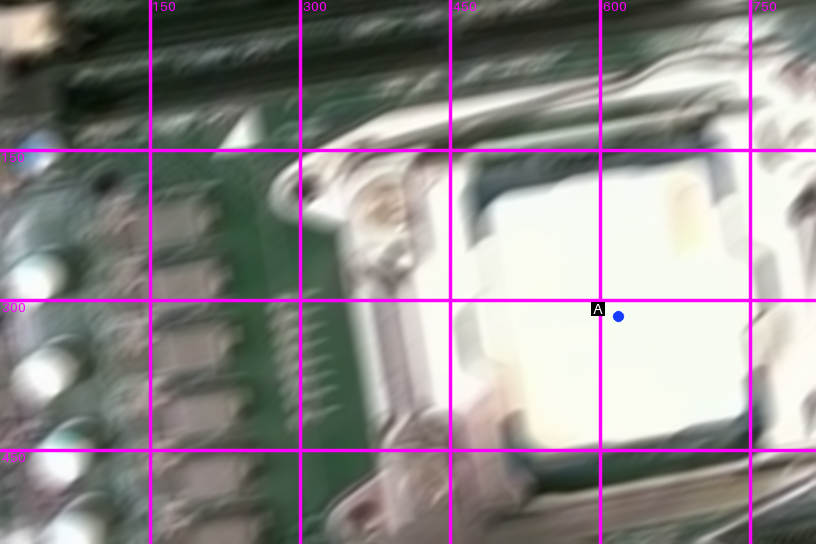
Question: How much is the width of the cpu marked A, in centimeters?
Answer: 4.4 centimeters

